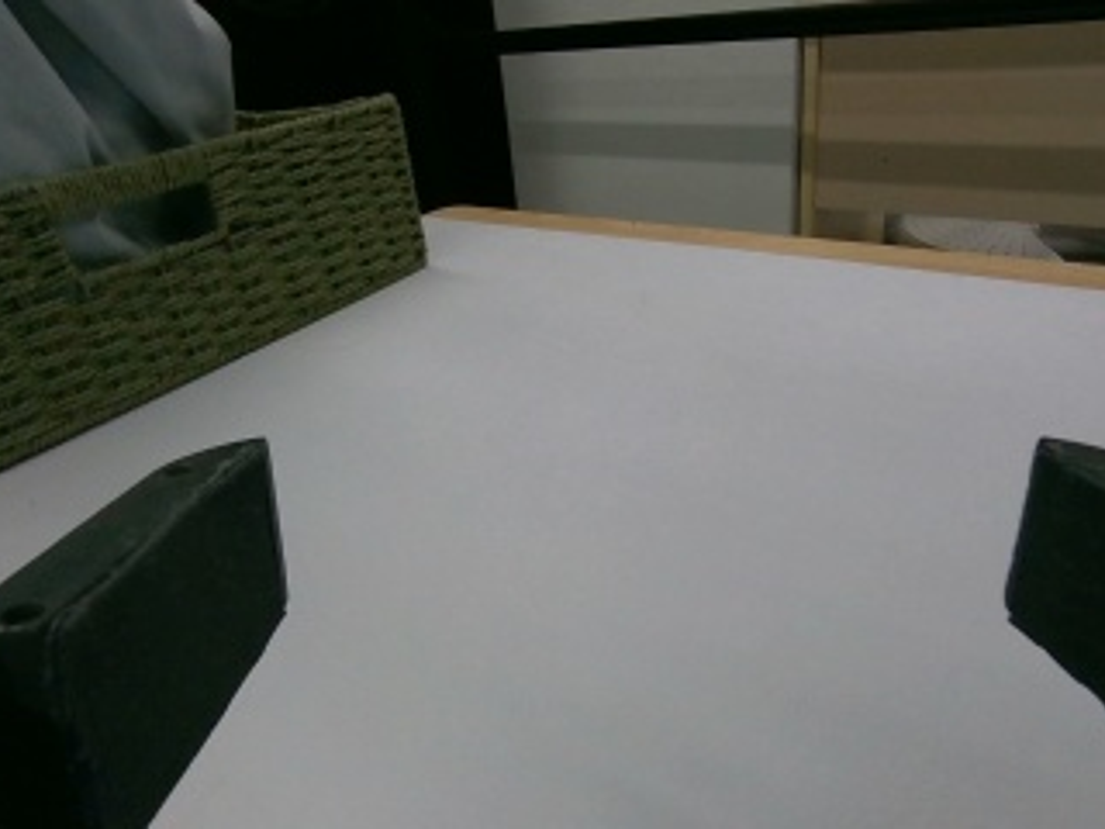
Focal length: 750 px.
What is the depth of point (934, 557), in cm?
23.9
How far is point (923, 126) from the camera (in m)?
1.338
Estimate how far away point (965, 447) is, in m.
0.289
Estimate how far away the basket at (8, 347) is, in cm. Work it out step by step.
True span ~ 11.6 cm
Edge pixels: (55, 179), (154, 396)
Span in pixels = sqrt((154 - 55)**2 + (396 - 179)**2) = 239 px
Distance from the camera = focal length * true span / span in pixels = 750 * 11.6 / 239 = 36.4 cm
